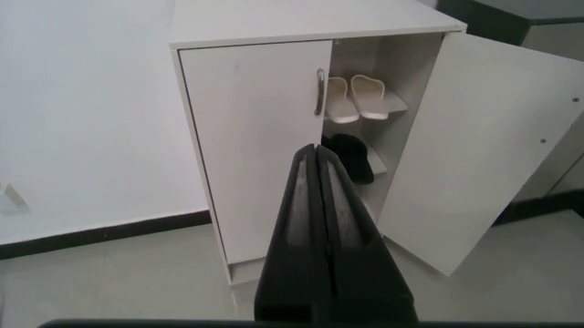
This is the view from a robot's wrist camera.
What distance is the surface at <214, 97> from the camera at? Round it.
Roughly 55 cm from the viewpoint.

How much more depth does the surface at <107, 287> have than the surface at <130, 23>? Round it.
About 33 cm.

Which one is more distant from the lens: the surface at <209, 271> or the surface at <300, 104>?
The surface at <209, 271> is further away.

